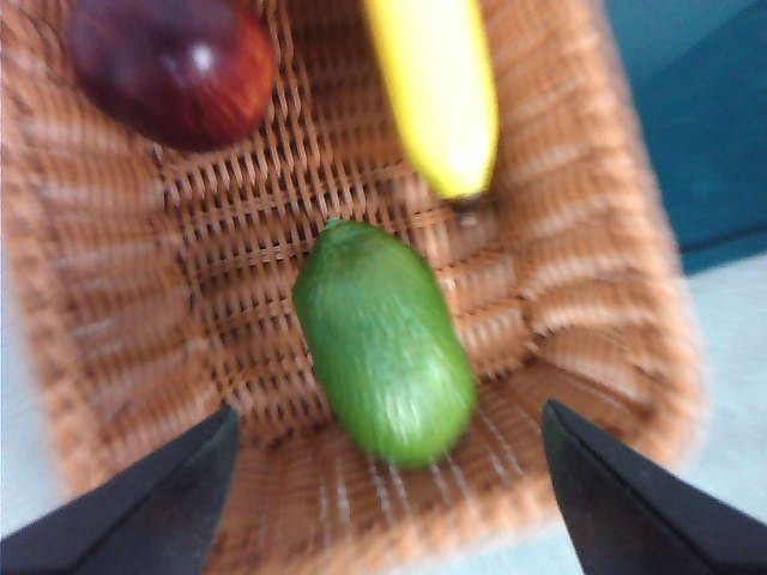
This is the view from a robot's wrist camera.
Prompt: whats the distance to the brown wicker basket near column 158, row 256 from the gripper fingers
Response: The gap is 127 millimetres.

Prompt: whats the distance to the dark purple-red fruit from the gripper fingers
Response: The gap is 123 millimetres.

Prompt: whats the distance to the avocado from the gripper fingers
Response: The gap is 39 millimetres.

Prompt: whats the distance to the banana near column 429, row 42 from the gripper fingers
Response: The gap is 127 millimetres.

